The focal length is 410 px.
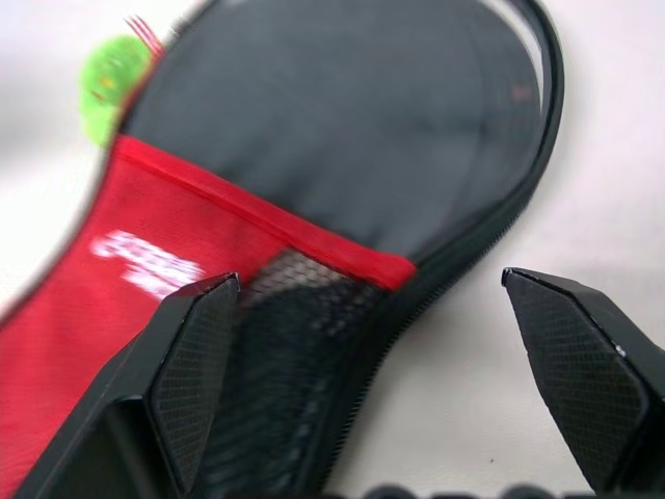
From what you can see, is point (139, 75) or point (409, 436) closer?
point (409, 436)

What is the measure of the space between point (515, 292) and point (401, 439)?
0.063 metres

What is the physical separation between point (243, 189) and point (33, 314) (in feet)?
0.306

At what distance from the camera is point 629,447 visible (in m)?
0.061

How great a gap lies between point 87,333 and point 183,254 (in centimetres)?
4.5

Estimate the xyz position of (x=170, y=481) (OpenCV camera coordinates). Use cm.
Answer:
(-2.5, 3.8, 6.5)

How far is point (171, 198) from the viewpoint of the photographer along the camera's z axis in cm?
16.2

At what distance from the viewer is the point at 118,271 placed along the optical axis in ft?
0.505

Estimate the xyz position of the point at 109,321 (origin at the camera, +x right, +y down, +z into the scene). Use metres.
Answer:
(-0.079, 0.027, 0.149)

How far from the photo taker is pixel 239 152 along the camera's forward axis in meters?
0.178

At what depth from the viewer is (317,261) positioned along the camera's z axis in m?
0.141

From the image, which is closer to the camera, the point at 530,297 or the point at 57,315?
the point at 530,297

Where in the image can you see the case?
(343, 115)

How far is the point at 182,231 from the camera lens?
155 millimetres

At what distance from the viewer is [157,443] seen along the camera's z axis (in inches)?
2.42

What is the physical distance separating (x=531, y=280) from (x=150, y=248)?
5.06 inches

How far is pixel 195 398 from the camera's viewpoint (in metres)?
0.073
